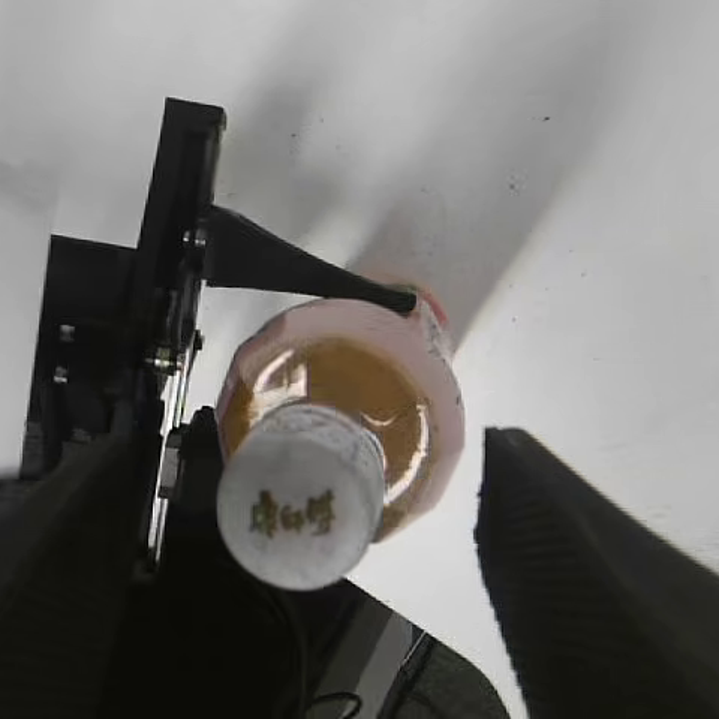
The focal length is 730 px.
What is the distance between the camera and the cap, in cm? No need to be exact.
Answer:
around 13 centimeters
